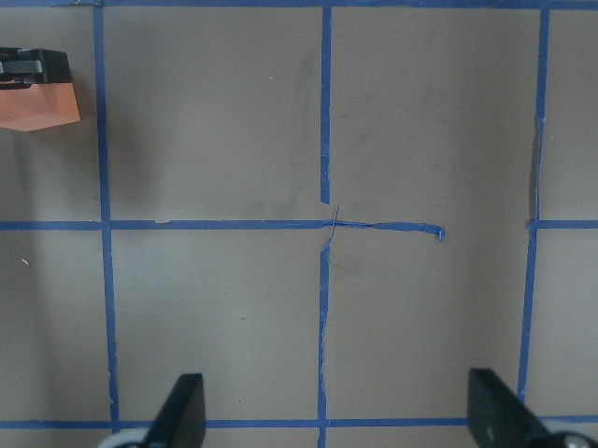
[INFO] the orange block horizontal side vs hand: left
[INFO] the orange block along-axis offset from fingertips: 10.2 inches
